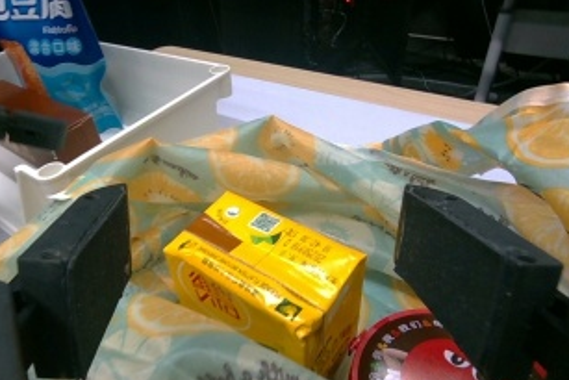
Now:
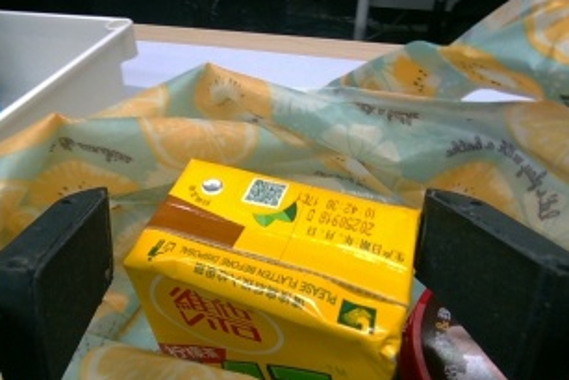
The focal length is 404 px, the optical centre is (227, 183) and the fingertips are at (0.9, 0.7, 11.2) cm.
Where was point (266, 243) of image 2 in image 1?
[251, 254]
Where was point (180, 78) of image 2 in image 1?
[249, 124]
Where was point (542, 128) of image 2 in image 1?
[524, 209]
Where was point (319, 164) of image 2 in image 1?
[360, 209]
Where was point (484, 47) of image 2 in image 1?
[476, 135]
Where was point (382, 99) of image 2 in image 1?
[406, 164]
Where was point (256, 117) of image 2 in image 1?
[305, 162]
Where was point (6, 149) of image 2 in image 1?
[116, 156]
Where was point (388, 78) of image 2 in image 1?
[423, 146]
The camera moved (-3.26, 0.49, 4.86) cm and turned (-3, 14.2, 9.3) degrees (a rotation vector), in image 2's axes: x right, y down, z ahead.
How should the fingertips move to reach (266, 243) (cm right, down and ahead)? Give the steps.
Same point in image 1: (251, 254)
Lens distortion: small
With the camera's turn undone = (251, 254) rotated by (3, -14.2, -9.3) degrees = (160, 236)
Disparity in x = 160 - 266 = -106 px
Pixels from centre = 160 - 227 = -67 px
Depth = (focal length * move right - pixels from centre * move ahead) / disparity = (404 * (-3.26) - (-67) * 4.86) / (-106) = (-1317.04 - (-325.62)) / (-106) = -991.42 / (-106) = 9.4 cm
Right of the camera = (x - centre x) * depth / focal length = (266 - 227) * 9.4 / 404 = 0.9 cm
Down from the camera = (y - centre y) * depth / focal length = (243 - 183) * 9.4 / 404 = 1.4 cm
Offset = (right, down, depth) - fingertips = (0.9, 1.4, 9.4) - (0.9, 0.7, 11.2) = (0.0, 0.7, -1.8) cm
Would the fingertips close on that exact spot? yes
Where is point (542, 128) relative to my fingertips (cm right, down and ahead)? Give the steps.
Same point in image 1: (524, 209)
Lens distortion: small
With the camera's turn undone = (524, 209) rotated by (3, -14.2, -9.3) degrees = (390, 151)
Disparity in x = 390 - 542 = -152 px
Pixels from centre = 390 - 227 = 163 px
Depth = (focal length * move right - pixels from centre * move ahead) / disparity = (404 * (-3.26) - 163 * 4.86) / (-152) = (-1317.04 - 792.18) / (-152) = -2109.22 / (-152) = 13.9 cm
Right of the camera: about 11.0 cm
Down from the camera: about -1.9 cm
Offset = (right, down, depth) - fingertips = (11.0, -1.9, 13.9) - (0.9, 0.7, 11.2) = (10.1, -2.6, 2.7) cm
Would the fingertips close on that exact spot? no
